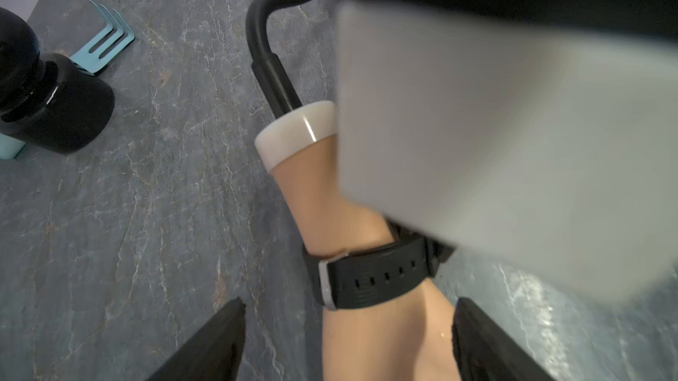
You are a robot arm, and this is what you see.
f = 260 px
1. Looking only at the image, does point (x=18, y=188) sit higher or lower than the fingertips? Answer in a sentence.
Point (x=18, y=188) is higher in the image.
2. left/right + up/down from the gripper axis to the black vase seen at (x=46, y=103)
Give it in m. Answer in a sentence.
The sideways and vertical offset from the gripper's axis to the black vase seen at (x=46, y=103) is 0.288 m left and 0.027 m up.
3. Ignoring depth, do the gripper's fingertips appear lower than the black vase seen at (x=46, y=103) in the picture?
Yes.
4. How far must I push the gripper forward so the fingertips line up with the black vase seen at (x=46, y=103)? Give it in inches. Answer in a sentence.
In the gripper's forward direction, the gap from the tips to the black vase seen at (x=46, y=103) measures 7.2 in.
